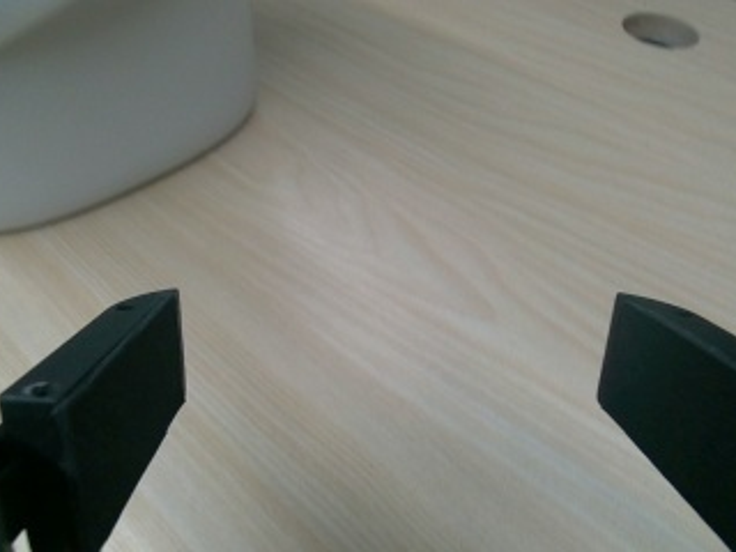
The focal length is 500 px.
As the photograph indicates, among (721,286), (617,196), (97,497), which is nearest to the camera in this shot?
(97,497)

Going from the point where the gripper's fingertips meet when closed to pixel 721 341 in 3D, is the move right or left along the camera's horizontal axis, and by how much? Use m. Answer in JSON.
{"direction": "right", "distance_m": 0.049}

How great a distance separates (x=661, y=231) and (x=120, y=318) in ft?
0.777

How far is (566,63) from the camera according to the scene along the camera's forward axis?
1.043 ft

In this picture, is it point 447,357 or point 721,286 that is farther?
point 721,286

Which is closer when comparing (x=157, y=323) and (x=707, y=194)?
(x=157, y=323)

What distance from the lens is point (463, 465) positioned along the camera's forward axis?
168mm

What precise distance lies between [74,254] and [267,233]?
0.084 metres

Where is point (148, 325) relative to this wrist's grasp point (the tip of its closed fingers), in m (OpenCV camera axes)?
(-0.037, 0.001, -0.036)

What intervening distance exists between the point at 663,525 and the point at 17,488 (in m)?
0.178

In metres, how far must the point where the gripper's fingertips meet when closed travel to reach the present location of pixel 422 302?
0.095

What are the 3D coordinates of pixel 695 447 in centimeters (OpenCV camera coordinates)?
(4.9, 2.6, 7.7)

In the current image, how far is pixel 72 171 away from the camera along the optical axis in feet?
0.679

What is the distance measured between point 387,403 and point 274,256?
0.263 feet

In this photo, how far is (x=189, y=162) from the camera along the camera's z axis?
0.814ft

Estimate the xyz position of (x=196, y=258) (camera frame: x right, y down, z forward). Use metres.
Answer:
(-0.074, -0.007, 0.212)

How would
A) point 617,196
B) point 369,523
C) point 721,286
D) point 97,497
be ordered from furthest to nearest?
point 617,196
point 721,286
point 369,523
point 97,497

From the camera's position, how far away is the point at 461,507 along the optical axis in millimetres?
161

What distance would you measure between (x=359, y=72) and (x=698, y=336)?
267 mm

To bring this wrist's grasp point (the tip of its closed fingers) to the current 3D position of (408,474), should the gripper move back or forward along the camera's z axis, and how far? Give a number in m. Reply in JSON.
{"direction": "forward", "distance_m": 0.052}

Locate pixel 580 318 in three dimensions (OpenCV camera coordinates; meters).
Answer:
(0.085, 0.017, 0.205)

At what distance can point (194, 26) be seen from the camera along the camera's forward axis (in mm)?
208

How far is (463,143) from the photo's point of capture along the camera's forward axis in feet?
0.874

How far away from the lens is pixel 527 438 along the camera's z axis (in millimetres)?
175

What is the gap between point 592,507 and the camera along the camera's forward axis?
16.3 cm

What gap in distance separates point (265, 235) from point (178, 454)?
99 millimetres

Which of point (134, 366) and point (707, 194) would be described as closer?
point (134, 366)
